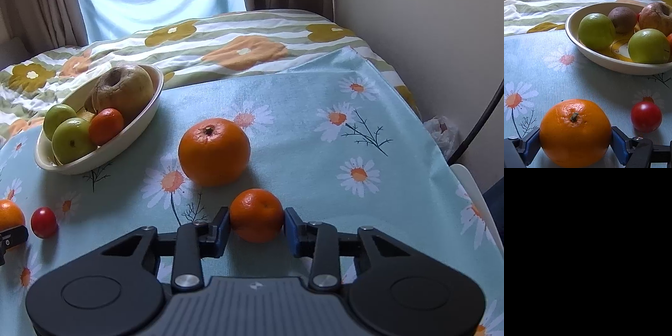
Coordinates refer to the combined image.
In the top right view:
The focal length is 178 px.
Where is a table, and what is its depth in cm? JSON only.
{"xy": [507, 68], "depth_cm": 25.0}
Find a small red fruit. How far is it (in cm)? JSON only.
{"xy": [646, 116], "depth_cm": 16.1}
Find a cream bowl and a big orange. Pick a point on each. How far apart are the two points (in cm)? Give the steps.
Cream bowl: pixel (626, 66), depth ≈ 19.3 cm
Big orange: pixel (575, 133), depth ≈ 12.0 cm
Difference across the image ≈ 8.1 cm
Depth difference = 19.3 - 12.0 = 7.3 cm
Total distance = √(difference across the image² + depth difference²) = √(8.1² + 7.3²) = 10.9 cm
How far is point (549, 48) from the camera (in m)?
0.28
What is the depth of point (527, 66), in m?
0.25
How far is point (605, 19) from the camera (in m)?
0.23
